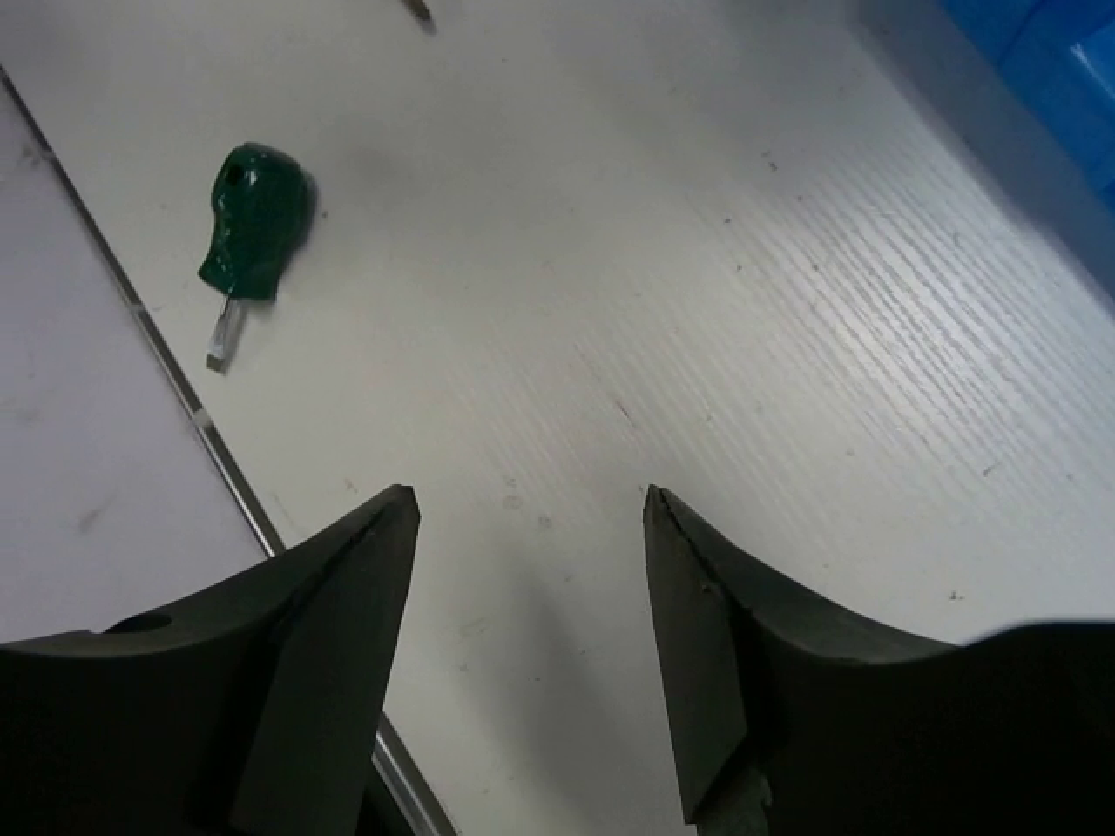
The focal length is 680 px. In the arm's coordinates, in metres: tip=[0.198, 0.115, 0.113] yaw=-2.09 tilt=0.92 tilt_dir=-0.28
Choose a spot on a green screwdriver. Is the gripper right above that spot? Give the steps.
Green screwdriver: at (253, 218)
Where the gripper would land: (624, 473)
Gap right in the image ≈ -0.142 m
Gap up in the image ≈ 0.096 m
Image right, in the arm's axes = (cos(yaw), sin(yaw)) = (cos(-2.09), sin(-2.09)) = (-0.496, -0.868)
Image up, in the arm's axes = (-sin(yaw), cos(yaw)) = (0.868, -0.496)
Move = gap right × image right + gap up × image up = -0.142 × (-0.496, -0.868) + 0.096 × (0.868, -0.496) = (0.154, 0.076) m
Target = tip + move = (0.198, 0.115) + (0.154, 0.076) = (0.352, 0.191) m
Distance to move = √(0.154² + 0.076²) = 0.172 m
Lined up (within 0.02 m)? 0.172 ≥ 0.02, so no
